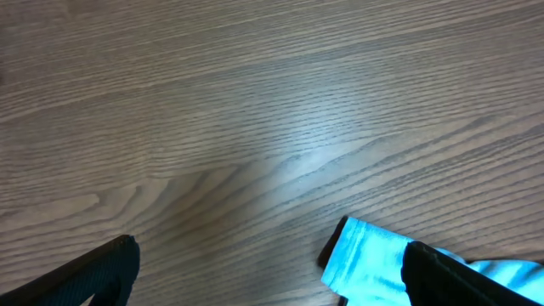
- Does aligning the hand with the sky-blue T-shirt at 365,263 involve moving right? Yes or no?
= yes
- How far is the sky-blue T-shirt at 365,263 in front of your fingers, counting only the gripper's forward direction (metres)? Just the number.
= 0.092
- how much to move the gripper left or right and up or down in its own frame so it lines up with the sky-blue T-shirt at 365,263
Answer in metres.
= 0.077 right / 0.108 down
